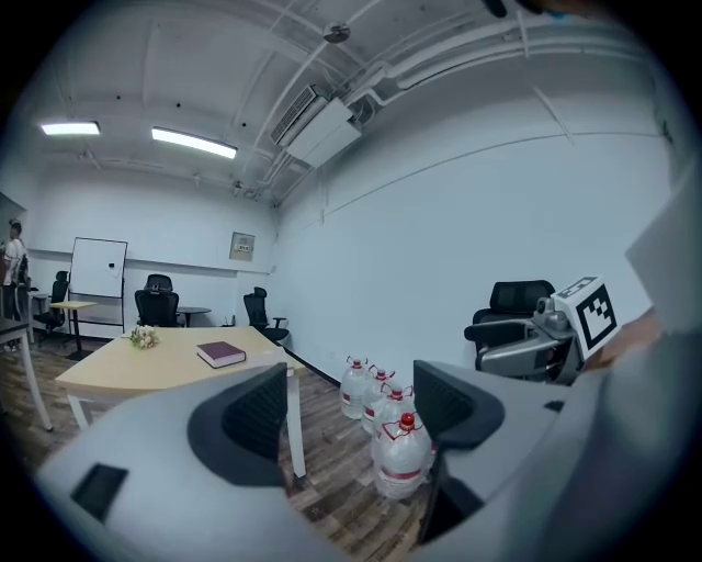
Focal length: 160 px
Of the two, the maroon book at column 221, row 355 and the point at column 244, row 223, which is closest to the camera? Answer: The maroon book at column 221, row 355
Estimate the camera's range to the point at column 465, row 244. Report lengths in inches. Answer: Roughly 38.4 inches
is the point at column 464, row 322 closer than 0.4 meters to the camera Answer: No
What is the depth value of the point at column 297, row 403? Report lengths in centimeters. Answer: Roughly 64.8 centimeters
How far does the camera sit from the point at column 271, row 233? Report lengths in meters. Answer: Roughly 3.336 meters
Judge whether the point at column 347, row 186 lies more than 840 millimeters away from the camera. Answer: Yes
